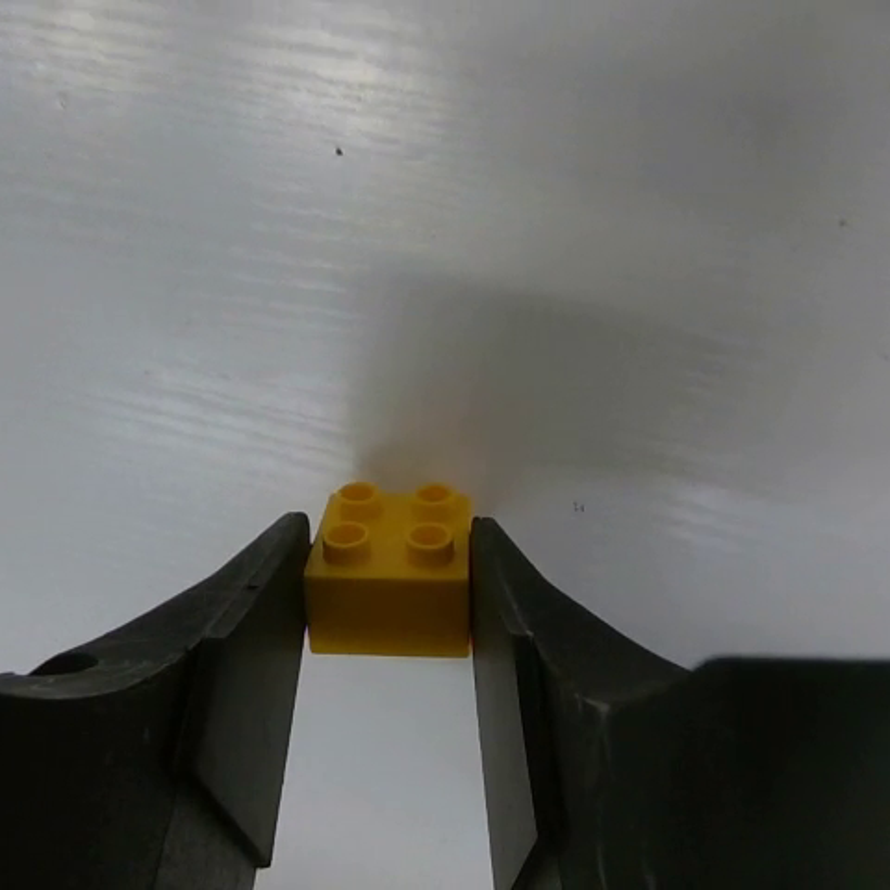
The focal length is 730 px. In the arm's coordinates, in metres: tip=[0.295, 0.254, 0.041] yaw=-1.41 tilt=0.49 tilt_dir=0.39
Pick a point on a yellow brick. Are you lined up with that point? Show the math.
Yellow brick: at (390, 594)
Where the gripper would land: (388, 533)
Gap right in the picture ≈ 0.004 m
Gap up in the picture ≈ -0.003 m
Picture right, in the arm's axes = (cos(yaw), sin(yaw)) = (cos(-1.41), sin(-1.41)) = (0.160, -0.987)
Picture up, in the arm's axes = (-sin(yaw), cos(yaw)) = (0.987, 0.160)
Move = gap right × picture right + gap up × picture up = 0.004 × (0.160, -0.987) + (-0.003) × (0.987, 0.160) = (-0.002, -0.004) m
Target = tip + move = (0.295, 0.254) + (-0.002, -0.004) = (0.293, 0.250) m
Length of the move = √((-0.002)² + (-0.004)²) = 0.004 m
Lined up (within 0.02 m)? 0.004 < 0.02, so yes
